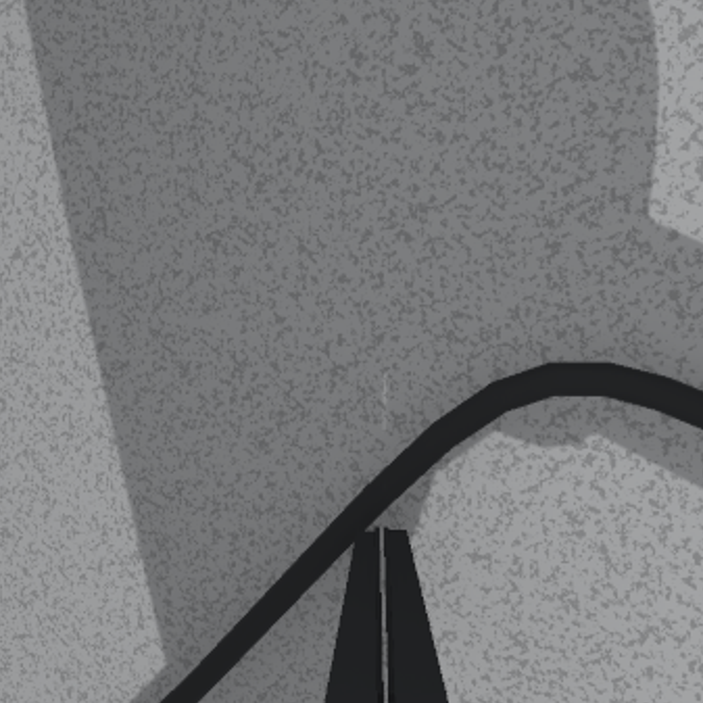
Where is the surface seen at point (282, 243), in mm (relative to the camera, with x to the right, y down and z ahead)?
(-13, -21, 157)

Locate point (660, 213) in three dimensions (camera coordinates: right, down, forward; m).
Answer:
(0.049, -0.022, 0.129)

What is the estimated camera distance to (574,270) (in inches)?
5.35

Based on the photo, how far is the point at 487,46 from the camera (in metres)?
0.135

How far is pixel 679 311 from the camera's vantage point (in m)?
0.131

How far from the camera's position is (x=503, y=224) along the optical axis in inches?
5.48

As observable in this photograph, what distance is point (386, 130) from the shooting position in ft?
0.474

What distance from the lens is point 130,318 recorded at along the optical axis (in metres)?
0.174

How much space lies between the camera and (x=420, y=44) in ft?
0.457

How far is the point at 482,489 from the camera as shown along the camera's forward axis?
149mm

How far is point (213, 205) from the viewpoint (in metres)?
0.161
